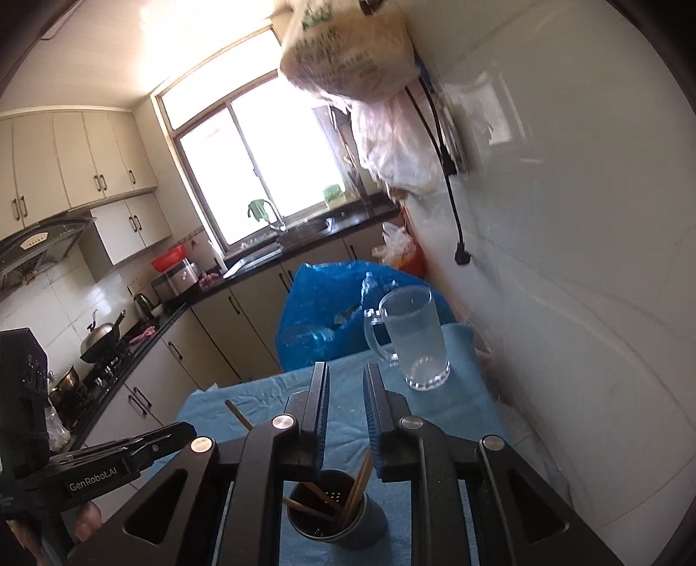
**Question:** Guess how far pixel [272, 134] is from the lens. Use m.
**Answer:** 1.65 meters

**Question:** Identify whichever of pixel [302, 486] and pixel [519, 226] lies farther from the camera.
**Answer:** Pixel [519, 226]

**Question:** In this picture, how far from the camera is pixel [228, 191] in m?
**Answer:** 1.86 meters

